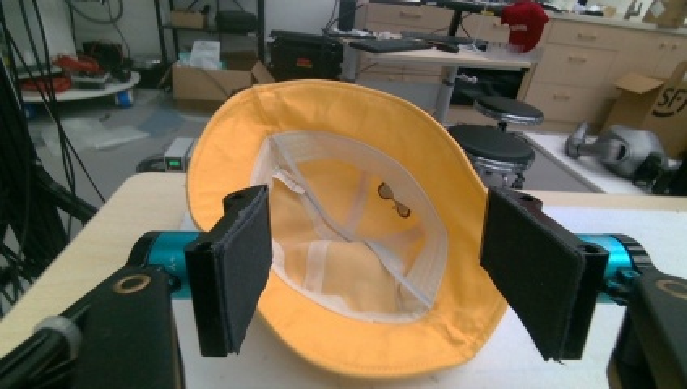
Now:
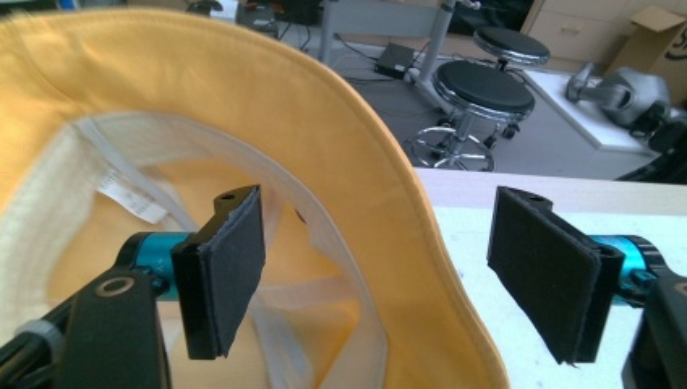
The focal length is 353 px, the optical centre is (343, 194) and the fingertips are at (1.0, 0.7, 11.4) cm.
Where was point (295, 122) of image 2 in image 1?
[389, 128]
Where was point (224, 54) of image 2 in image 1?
[350, 98]
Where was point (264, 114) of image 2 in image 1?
[372, 126]
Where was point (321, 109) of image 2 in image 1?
[404, 121]
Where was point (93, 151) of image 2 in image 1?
[276, 152]
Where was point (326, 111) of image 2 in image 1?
[406, 122]
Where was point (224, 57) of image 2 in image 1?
[350, 100]
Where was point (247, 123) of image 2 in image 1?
[362, 131]
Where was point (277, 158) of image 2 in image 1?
[378, 148]
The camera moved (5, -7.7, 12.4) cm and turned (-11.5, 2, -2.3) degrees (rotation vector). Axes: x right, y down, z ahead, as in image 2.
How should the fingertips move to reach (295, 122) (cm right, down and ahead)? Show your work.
Match in image 1: (389, 128)
Lens distortion: small
Corrected for the turn = (389, 128) rotated by (11.5, -2, 2.3) degrees = (383, 53)
Shift in x = 383 − 295 = 88 px
Pixels from centre = 383 − 343 = 40 px
Depth = (focal length × move right − pixels from centre × move ahead) ÷ shift = (353 × 5 − 40 × 12.4) ÷ 88 = (1765 − 496) ÷ 88 = 1269 ÷ 88 = 14.4 cm
Right of the camera = (x − centre x) × depth ÷ focal length = (295 − 343) × 14.4 ÷ 353 = -2.0 cm
Down from the camera = (y − centre y) × depth ÷ focal length = (122 − 194) × 14.4 ÷ 353 = -2.9 cm
Offset = (right, down, depth) − fingertips = (-2.0, -2.9, 14.4) − (1.0, 0.7, 11.4) = (-3.0, -3.6, 3.0) cm
Would closing now pinch that exact spot? no
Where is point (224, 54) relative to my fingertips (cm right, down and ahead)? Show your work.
Match in image 1: (350, 98)
Lens distortion: small
Corrected for the turn = (350, 98) rotated by (11.5, -2, 2.3) degrees = (343, 17)
Shift in x = 343 − 224 = 119 px
Pixels from centre = 343 − 343 = 0 px
Depth = (focal length × move right − pixels from centre × move ahead) ÷ shift = (353 × 5 − 0 × 12.4) ÷ 119 = (1765 − 0) ÷ 119 = 1765 ÷ 119 = 14.8 cm
Right of the camera = (x − centre x) × depth ÷ focal length = (224 − 343) × 14.8 ÷ 353 = -5.0 cm
Down from the camera = (y − centre y) × depth ÷ focal length = (54 − 194) × 14.8 ÷ 353 = -5.9 cm
Offset = (right, down, depth) − fingertips = (-5.0, -5.9, 14.8) − (1.0, 0.7, 11.4) = (-6.0, -6.6, 3.4) cm
Would closing now pinch that exact spot? no
